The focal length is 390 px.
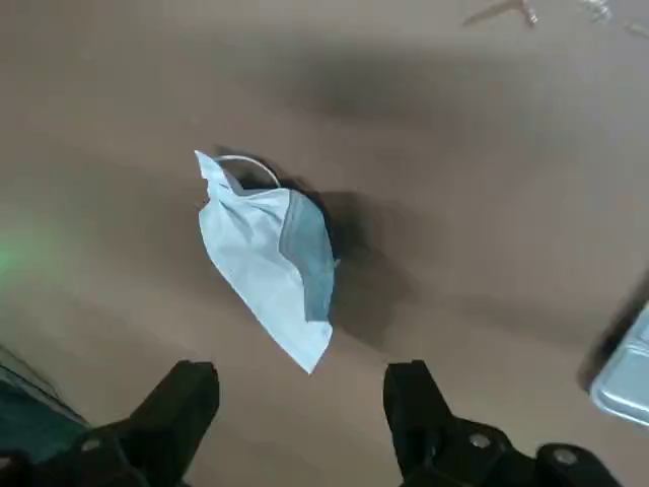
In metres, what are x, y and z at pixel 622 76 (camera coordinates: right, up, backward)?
(0.143, 0.083, -0.189)

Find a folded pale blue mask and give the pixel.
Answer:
[271, 254]

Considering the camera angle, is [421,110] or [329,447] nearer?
[421,110]

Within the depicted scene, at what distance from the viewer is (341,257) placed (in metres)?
0.300

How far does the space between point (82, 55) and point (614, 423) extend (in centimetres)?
48.6

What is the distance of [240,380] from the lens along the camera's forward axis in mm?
420

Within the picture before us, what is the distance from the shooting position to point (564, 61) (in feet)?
0.641

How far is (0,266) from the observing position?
0.520 m

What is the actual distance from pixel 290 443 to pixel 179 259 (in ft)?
0.784

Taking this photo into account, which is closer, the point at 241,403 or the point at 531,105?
the point at 531,105

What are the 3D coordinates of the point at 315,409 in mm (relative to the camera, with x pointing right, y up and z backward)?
(-12, -162, -391)

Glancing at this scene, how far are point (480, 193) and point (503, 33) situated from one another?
0.086 meters

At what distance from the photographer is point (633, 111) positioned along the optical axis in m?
0.193

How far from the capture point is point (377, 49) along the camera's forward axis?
22.7 cm

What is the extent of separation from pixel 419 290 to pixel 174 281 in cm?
24.4

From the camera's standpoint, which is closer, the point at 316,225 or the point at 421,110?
the point at 421,110

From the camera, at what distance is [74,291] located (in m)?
0.475

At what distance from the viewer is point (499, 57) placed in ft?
0.674
